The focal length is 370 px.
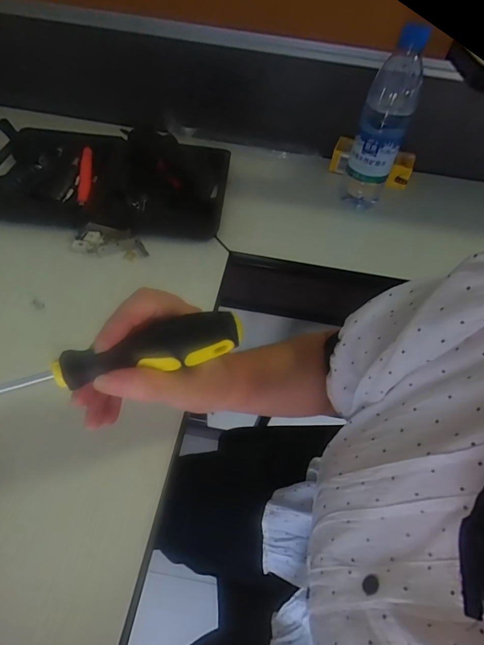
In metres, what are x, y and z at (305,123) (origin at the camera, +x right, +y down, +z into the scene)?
(0.123, -0.384, 0.719)

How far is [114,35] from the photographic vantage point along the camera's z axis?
541 mm

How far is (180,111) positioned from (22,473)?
1.904 feet

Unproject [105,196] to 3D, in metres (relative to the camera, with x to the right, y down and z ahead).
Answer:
(-0.191, -0.177, 0.524)

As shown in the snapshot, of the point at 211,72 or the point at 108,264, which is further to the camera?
the point at 211,72

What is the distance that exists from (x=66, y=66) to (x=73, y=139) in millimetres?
134

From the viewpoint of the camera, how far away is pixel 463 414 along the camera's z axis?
22.7 cm

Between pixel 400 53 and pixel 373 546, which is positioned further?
pixel 400 53

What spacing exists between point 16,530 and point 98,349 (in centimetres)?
18.8

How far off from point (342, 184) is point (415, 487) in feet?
1.626

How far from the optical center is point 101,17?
1.790 feet

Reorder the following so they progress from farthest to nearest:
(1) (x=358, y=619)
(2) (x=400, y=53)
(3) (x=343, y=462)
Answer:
(2) (x=400, y=53)
(3) (x=343, y=462)
(1) (x=358, y=619)

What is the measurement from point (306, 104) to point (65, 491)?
0.692 metres

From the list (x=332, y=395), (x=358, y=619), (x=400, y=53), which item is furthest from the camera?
(x=400, y=53)

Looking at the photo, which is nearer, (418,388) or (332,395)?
(418,388)

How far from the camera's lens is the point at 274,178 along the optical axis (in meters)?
0.613

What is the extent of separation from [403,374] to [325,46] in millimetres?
516

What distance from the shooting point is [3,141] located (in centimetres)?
57.7

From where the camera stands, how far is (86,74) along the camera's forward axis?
2.022 feet

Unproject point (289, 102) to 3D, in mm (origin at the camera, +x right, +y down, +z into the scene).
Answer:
(85, -393, 667)

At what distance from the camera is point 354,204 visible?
57.6cm

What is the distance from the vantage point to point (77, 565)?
0.908 feet

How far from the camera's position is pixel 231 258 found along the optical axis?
0.495 m
